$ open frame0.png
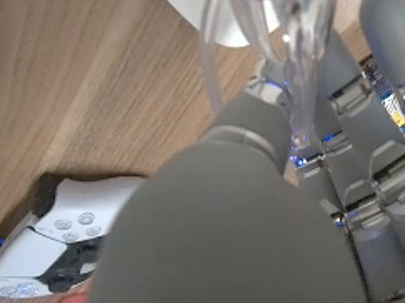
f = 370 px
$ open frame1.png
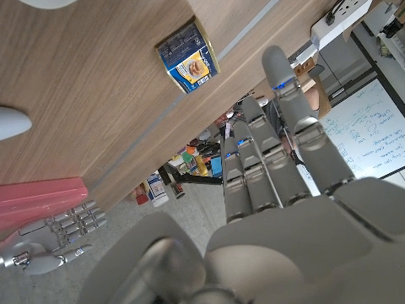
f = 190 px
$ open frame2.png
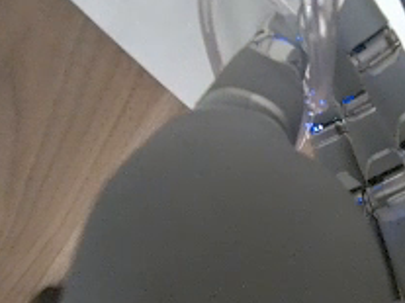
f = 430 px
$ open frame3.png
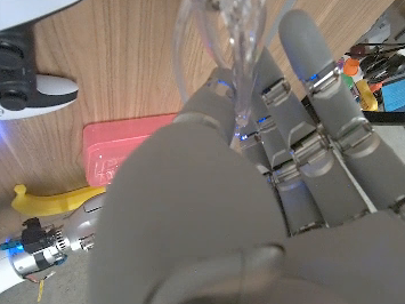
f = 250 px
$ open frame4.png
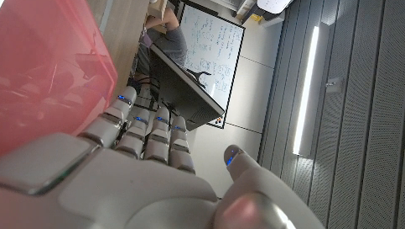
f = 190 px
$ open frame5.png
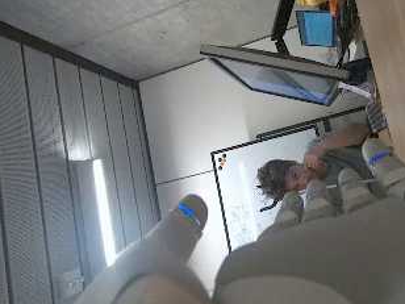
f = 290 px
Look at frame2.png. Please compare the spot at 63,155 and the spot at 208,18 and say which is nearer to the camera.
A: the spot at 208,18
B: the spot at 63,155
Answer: A
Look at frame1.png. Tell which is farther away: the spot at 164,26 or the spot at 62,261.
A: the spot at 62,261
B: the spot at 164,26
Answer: A
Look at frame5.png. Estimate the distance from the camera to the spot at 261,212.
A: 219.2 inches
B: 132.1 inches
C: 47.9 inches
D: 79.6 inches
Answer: D
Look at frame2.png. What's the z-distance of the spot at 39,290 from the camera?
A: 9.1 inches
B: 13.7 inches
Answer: B
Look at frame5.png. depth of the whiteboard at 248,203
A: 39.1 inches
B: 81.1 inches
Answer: B
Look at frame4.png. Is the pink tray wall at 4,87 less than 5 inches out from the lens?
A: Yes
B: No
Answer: A
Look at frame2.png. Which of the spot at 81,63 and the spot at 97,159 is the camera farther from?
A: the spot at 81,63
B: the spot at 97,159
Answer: B
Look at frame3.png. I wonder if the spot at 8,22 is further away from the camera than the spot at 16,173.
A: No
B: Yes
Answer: A
